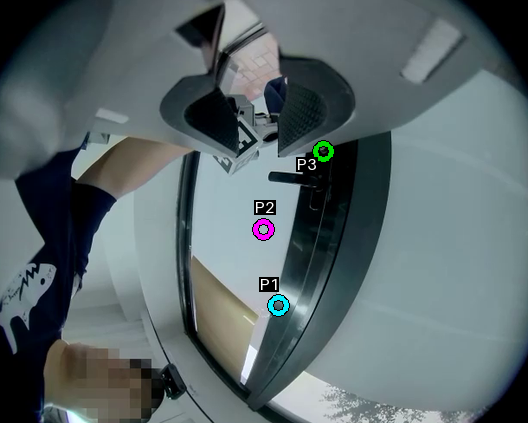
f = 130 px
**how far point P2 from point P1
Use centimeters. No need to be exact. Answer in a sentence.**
A string stretched from point P2 to point P1 would measure 23 cm.

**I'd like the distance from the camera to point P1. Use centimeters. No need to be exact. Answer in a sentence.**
From the lens, point P1 is about 33 cm away.

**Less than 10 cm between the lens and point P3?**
No.

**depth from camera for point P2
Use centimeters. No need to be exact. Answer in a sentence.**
Point P2 sits 40 cm from the camera.

